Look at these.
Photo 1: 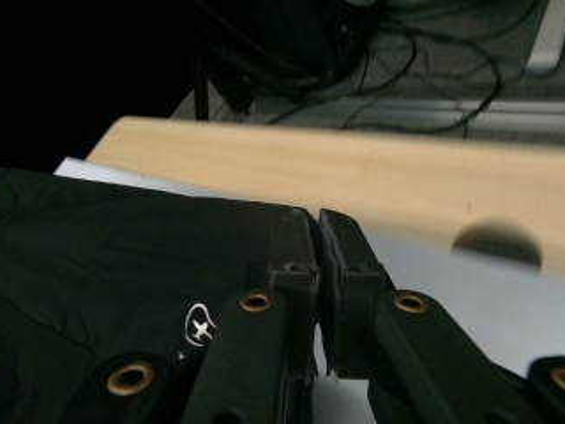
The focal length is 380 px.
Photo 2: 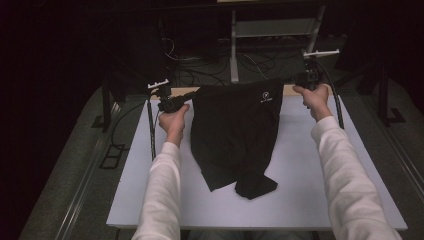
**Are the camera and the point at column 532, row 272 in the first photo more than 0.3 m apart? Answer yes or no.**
no

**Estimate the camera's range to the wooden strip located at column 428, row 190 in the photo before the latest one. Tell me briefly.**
About 0.267 m from the camera.

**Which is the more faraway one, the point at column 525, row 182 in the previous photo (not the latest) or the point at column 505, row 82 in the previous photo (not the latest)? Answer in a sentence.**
The point at column 505, row 82 in the previous photo (not the latest) sits farther back.

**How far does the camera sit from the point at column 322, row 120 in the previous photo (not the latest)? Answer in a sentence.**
It's roughly 1.225 m from the lens.

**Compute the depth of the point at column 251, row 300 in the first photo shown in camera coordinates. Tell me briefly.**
About 0.071 m from the camera.

